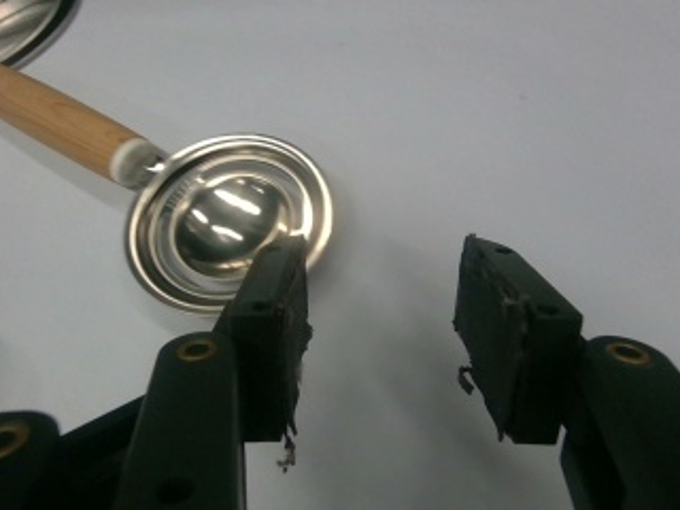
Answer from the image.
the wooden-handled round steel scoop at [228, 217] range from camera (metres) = 0.161
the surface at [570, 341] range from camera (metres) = 0.071
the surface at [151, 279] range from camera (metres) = 0.153
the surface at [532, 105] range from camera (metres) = 0.197
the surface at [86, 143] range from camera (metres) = 0.172
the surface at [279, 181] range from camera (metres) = 0.169
